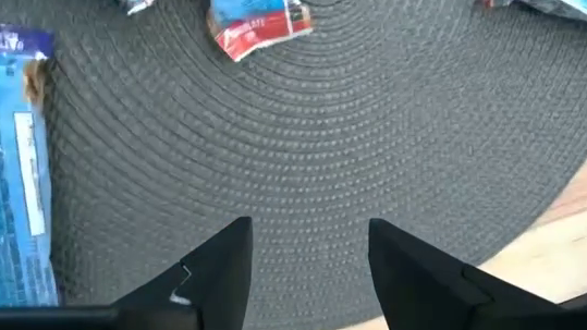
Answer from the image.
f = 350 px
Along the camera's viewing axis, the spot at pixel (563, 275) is 236 mm out.
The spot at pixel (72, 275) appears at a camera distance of 147 mm.
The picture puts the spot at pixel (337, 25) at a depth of 152 mm.
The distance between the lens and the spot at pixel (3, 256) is 122 mm.
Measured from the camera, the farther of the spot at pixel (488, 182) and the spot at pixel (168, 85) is the spot at pixel (488, 182).
